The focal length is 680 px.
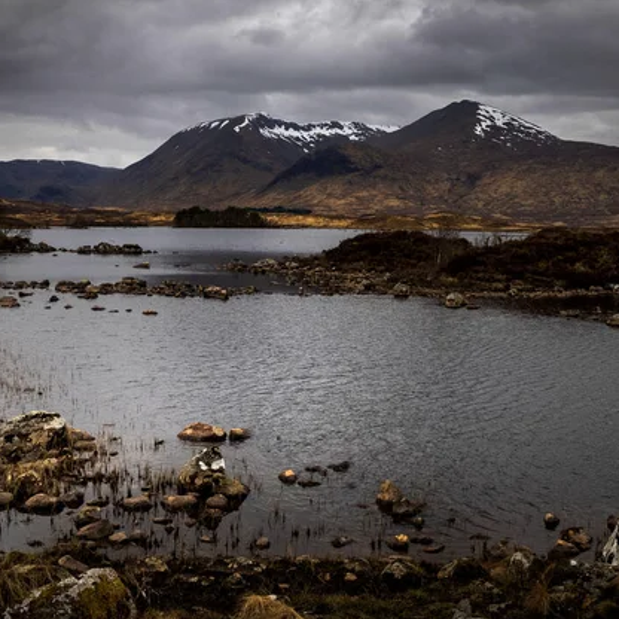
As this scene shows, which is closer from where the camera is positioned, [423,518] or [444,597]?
[444,597]

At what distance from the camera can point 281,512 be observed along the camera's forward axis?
23.4m

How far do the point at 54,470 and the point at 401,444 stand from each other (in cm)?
1521

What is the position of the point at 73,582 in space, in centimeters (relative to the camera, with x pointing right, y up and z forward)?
(-466, -539, 1335)

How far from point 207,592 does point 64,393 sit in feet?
80.3

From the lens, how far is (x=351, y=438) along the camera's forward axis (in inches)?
1271

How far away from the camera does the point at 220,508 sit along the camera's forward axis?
23.2 metres

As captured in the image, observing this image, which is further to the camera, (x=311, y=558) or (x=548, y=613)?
(x=311, y=558)

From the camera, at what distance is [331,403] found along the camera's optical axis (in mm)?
38165

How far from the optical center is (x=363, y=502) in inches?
972

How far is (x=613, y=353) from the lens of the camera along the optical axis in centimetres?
5413

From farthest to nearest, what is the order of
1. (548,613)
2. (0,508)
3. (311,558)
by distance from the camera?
(0,508), (311,558), (548,613)

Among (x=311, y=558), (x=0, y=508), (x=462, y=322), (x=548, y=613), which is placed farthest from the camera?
(x=462, y=322)

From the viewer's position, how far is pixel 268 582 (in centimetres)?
1760

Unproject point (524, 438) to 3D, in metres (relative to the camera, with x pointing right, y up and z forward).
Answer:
(10.13, -6.08, 32.89)

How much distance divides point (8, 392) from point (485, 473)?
26169mm

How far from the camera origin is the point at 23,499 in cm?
2334

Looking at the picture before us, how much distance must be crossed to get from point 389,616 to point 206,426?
1696 cm

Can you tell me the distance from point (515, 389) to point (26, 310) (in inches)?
2063

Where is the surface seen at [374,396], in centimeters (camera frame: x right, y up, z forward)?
(375, -510, 4011)

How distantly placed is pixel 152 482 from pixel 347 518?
739 centimetres

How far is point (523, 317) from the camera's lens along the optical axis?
72.3 meters

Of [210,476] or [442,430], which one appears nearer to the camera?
[210,476]
